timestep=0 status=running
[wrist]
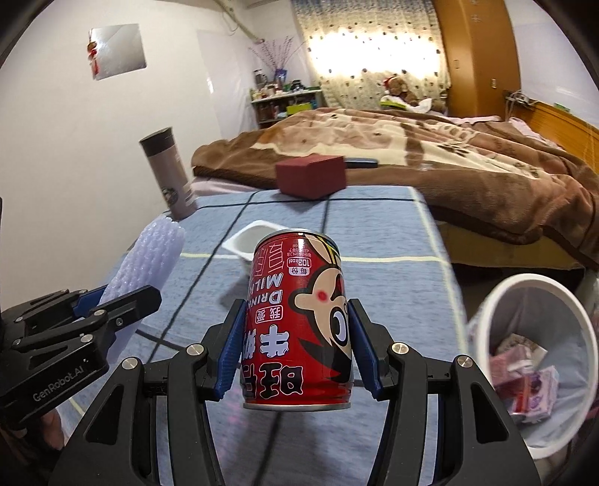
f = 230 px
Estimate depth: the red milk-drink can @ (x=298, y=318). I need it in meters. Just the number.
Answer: 0.089
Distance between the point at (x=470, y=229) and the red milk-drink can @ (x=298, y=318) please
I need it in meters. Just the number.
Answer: 0.614
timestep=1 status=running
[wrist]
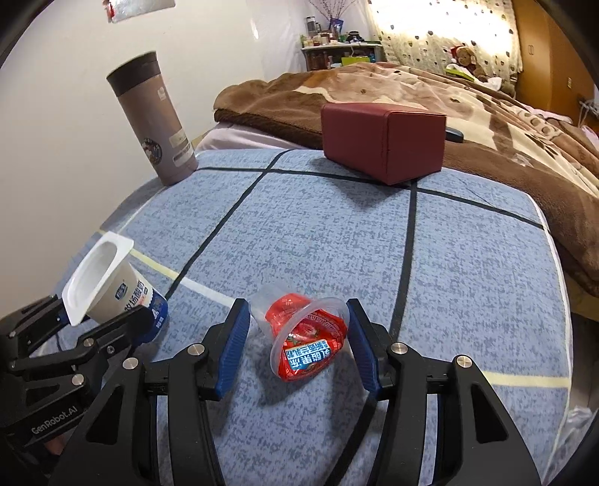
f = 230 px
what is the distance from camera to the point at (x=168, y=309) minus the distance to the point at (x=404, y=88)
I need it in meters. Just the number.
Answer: -0.430
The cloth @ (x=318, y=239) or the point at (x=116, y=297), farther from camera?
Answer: cloth @ (x=318, y=239)
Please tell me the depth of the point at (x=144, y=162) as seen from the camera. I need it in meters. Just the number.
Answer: 0.867
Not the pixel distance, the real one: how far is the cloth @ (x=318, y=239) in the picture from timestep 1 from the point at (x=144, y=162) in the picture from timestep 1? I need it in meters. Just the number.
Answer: 1.078
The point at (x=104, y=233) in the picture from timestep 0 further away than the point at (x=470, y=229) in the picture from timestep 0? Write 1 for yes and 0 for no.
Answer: 1
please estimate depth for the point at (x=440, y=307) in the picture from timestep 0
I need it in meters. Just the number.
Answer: 0.197
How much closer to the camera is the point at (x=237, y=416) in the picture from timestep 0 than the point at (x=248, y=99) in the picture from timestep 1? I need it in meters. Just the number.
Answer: 0.375
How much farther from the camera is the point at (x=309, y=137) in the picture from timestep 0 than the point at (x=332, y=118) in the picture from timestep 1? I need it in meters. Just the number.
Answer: 0.693
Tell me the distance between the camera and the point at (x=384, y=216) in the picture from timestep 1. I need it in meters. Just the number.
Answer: 0.174
